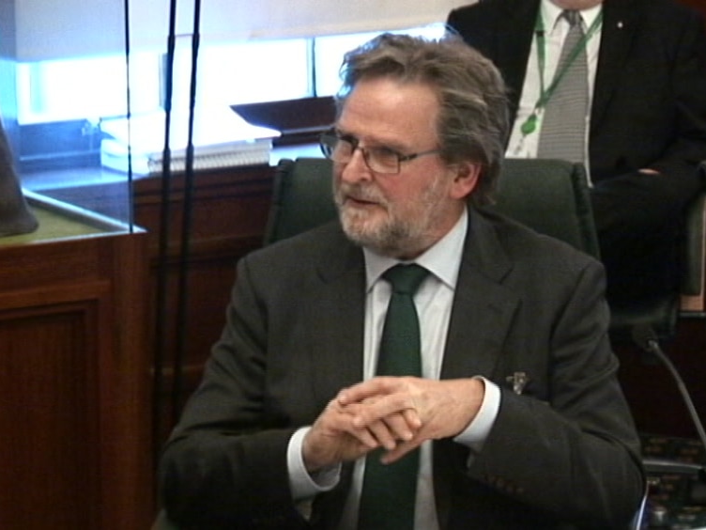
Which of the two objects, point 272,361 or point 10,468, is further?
point 10,468

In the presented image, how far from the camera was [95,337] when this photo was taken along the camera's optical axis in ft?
17.9

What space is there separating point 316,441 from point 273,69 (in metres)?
3.51

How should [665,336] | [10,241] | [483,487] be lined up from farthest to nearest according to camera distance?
[665,336], [10,241], [483,487]

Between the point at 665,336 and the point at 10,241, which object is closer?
the point at 10,241

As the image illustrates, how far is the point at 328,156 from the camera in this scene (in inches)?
184

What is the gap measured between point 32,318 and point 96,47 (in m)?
0.65

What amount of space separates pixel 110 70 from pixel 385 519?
5.52ft

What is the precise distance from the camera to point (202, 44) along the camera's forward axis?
6937mm

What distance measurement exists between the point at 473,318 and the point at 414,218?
165 mm

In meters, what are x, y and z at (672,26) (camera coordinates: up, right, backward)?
(0.53, 0.71, -6.73)

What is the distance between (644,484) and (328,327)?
0.52 metres

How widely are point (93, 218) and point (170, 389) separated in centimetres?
105

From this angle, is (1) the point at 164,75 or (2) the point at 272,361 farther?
(1) the point at 164,75

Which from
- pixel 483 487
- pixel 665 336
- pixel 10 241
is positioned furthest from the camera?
pixel 665 336

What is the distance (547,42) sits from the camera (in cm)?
689

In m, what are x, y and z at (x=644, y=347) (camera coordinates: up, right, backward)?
(-0.14, 0.50, -5.16)

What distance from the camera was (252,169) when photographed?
21.3ft

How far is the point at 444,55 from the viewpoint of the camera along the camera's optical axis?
171 inches

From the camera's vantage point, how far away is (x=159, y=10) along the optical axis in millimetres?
6714

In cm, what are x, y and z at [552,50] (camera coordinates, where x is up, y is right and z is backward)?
(49, 45, -687)

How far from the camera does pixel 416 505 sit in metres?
4.21

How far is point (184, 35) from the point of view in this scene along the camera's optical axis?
6914mm
